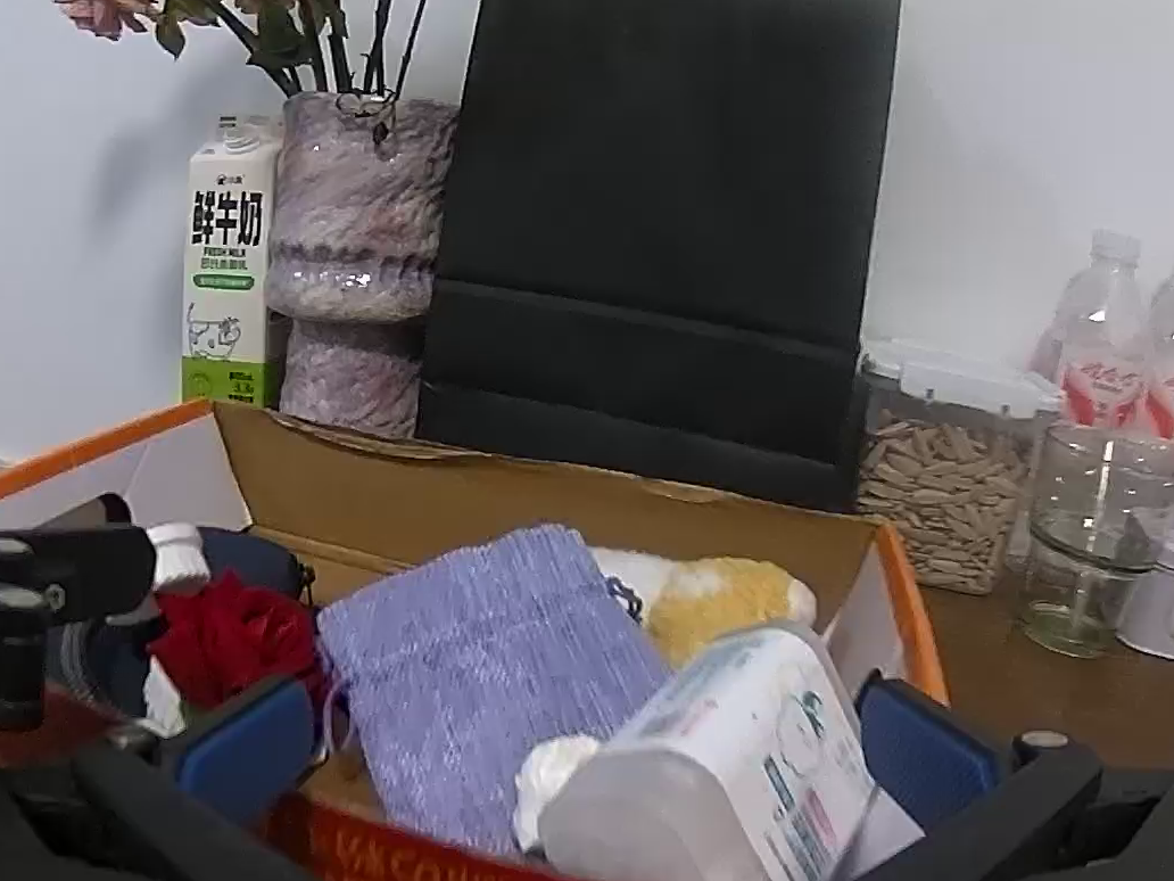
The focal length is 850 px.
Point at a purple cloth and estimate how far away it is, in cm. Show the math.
Position in the image: (476, 656)
Edge pixels: (364, 750), (646, 637)
Size in the image = √((646 - 364)² + (750 - 637)²) = 304 px
True size ≈ 9.0 cm
Distance = focal length × true size / size in the image = 850 × 9.0 / 304 = 25.2 cm
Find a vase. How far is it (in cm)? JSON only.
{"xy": [362, 167], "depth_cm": 48.7}
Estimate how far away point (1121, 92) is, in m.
0.431
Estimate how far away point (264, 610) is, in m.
0.236
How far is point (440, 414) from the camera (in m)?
0.517
